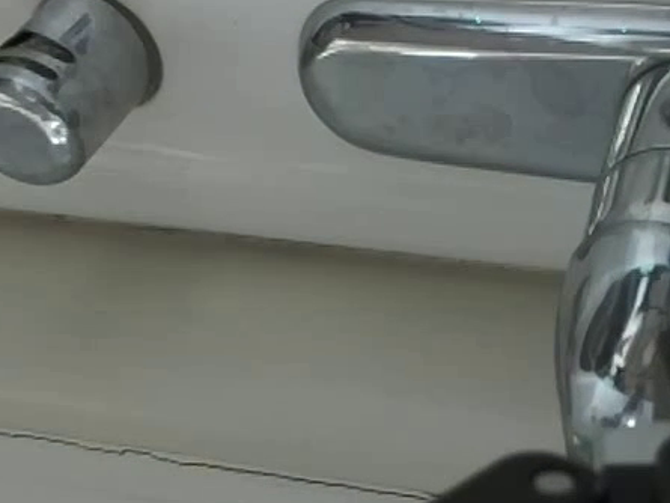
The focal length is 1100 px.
<question>What's the depth to the surface at (316, 179) (cm)? Tell me briefly.</question>
<answer>41.6 cm, roughly.</answer>
<question>From where the camera is, is the surface at (420, 142) the more distant one compared to the surface at (191, 356)? Return a boolean.</question>
<answer>False</answer>
<question>So how far away from us is the surface at (95, 481) in this picture (cm)? Tell me briefly.</question>
<answer>41.3 cm from the camera.</answer>
<question>Please tell me the depth of the surface at (21, 134) as seen from the camera. (Unit: cm) Tell me briefly.</question>
<answer>I'd estimate 37.9 cm.</answer>
<question>From this vantage point, how far off is the surface at (222, 128) (cm)? Tell me briefly.</question>
<answer>The surface at (222, 128) sits about 41.7 cm away.</answer>
<question>Depth to the surface at (462, 350), please. (Unit: cm) Tell me briefly.</question>
<answer>The camera is 40.8 cm from the surface at (462, 350).</answer>
<question>If you stretched a string from the surface at (462, 350) straight to the surface at (21, 134), how long would it be (cm)? Tell me briefly.</question>
<answer>I get 16.7 cm.</answer>
